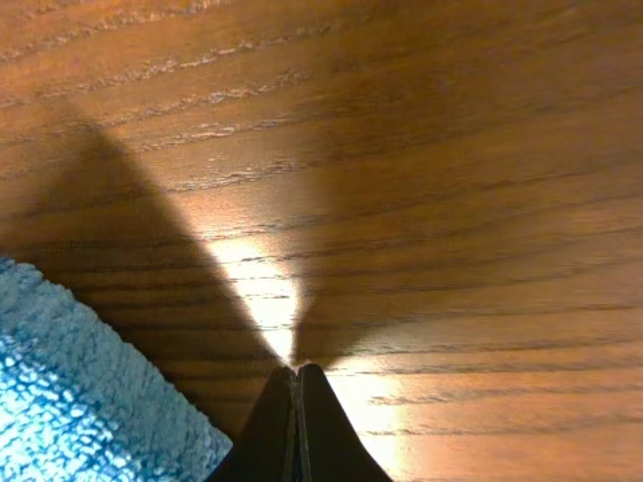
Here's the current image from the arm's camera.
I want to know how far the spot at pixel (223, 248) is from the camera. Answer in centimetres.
9.3 cm.

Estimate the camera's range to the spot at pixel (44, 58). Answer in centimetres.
8.2 cm.

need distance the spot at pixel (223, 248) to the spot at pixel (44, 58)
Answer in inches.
2.1 in.

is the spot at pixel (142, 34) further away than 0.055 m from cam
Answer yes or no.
Yes.

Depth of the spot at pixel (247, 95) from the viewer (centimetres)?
8.0 cm.

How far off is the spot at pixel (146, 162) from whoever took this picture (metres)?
0.088 m.

